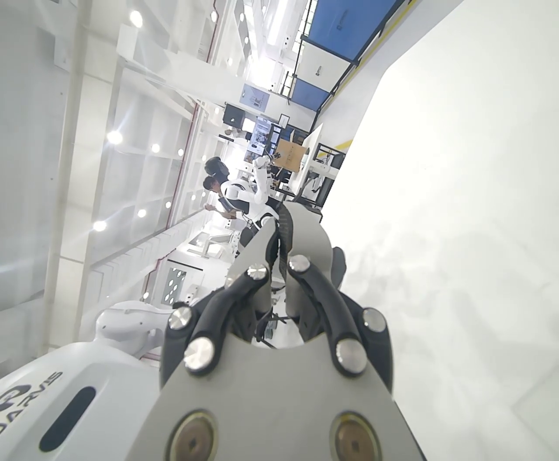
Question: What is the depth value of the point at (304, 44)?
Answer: 3.01 m

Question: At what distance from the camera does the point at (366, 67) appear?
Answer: 2.59 m

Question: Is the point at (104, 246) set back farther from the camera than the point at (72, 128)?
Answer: yes

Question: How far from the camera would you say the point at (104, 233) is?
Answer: 3.68 m

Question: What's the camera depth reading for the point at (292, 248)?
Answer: 0.10 m

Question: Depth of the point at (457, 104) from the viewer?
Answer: 0.28 m

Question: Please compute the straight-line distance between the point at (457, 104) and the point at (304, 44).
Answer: 3.75 m

